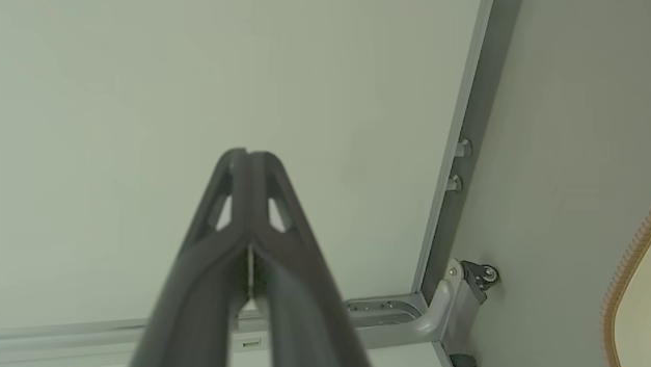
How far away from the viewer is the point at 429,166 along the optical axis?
989 millimetres

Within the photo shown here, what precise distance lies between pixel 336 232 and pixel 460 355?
14.11 inches

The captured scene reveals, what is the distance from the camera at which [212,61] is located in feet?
2.50

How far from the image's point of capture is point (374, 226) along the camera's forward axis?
1056mm

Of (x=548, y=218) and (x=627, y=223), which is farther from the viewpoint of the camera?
(x=548, y=218)

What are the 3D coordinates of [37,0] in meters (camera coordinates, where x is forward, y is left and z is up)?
(0.640, 0.405, 0.257)

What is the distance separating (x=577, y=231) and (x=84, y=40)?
75.5 centimetres

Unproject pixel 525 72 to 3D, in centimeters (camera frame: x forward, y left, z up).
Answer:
(84.2, -30.8, 17.5)

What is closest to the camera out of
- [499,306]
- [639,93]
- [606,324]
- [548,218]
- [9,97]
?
[606,324]

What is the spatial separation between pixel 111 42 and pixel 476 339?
89.1cm

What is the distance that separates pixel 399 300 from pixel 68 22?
889 millimetres

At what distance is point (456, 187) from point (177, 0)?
0.67m

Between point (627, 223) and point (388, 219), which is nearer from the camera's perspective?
point (627, 223)

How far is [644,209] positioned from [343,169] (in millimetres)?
442

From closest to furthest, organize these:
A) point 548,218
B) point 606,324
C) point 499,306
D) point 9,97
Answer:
point 606,324 < point 9,97 < point 548,218 < point 499,306

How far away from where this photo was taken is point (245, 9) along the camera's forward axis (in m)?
0.72

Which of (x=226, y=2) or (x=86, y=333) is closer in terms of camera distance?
(x=226, y=2)

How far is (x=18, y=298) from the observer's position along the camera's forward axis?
38.71 inches

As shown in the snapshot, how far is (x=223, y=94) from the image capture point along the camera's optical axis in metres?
0.80

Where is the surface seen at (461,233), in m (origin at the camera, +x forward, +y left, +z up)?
(1.120, -0.270, -0.097)

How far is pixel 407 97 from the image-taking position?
34.72 inches

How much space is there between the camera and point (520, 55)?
2.794 feet

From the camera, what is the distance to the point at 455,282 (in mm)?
1013
